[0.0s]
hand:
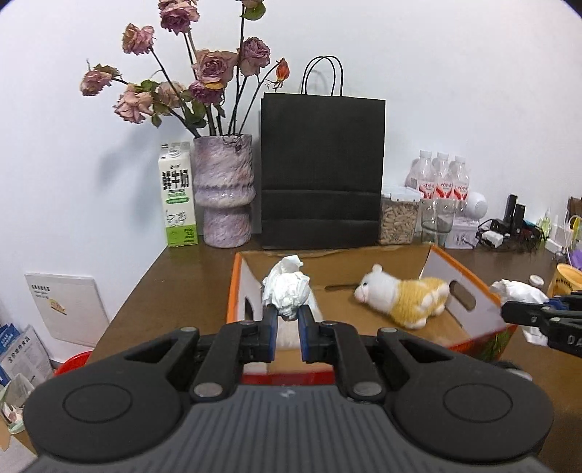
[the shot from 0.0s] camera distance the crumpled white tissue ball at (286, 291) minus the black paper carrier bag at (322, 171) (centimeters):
-39.4
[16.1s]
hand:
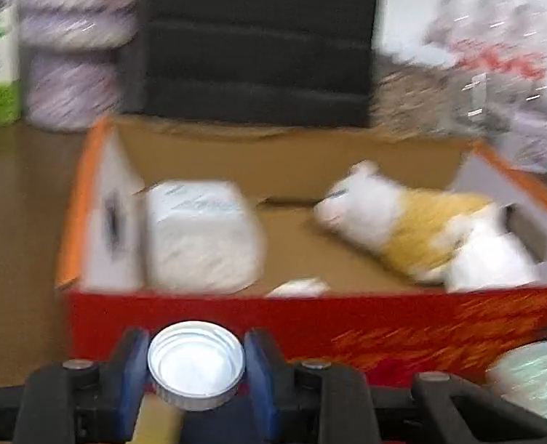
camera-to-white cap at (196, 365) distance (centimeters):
13.4
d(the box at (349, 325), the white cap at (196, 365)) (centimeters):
11.8
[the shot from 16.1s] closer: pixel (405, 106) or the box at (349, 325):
box at (349, 325)
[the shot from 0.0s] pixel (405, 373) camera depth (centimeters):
6.5
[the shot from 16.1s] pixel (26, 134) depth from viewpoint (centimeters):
54.5
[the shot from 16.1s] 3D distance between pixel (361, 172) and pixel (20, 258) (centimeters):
26.4
